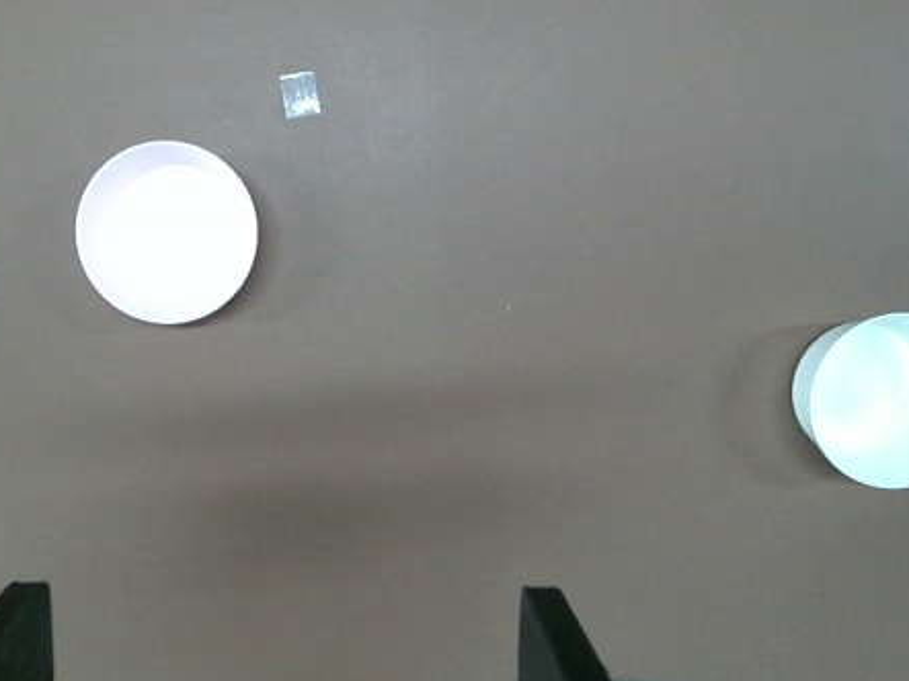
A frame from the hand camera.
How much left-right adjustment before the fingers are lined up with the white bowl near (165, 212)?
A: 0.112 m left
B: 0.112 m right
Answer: A
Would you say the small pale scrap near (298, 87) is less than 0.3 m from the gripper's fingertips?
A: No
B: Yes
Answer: A
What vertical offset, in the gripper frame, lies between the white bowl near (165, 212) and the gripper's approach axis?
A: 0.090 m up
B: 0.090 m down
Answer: A
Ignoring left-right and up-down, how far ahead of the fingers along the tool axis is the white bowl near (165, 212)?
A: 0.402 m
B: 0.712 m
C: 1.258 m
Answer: A
